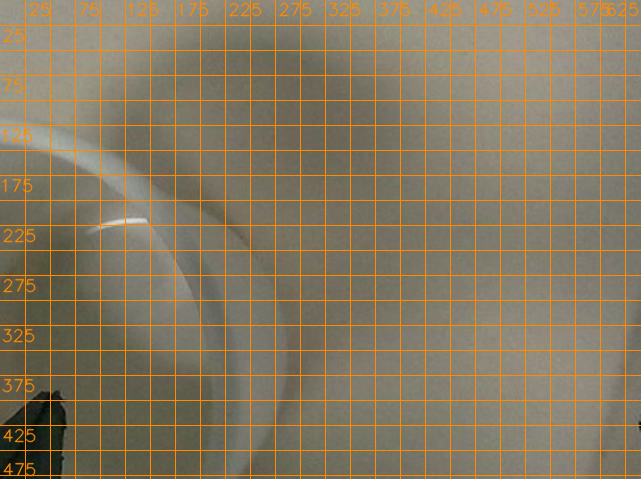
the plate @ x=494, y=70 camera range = 194 millimetres.
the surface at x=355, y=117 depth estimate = 196 millimetres.
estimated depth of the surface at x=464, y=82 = 195 millimetres.
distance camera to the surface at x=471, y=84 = 195 millimetres.
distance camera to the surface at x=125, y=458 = 192 millimetres.
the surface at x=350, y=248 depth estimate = 194 millimetres.
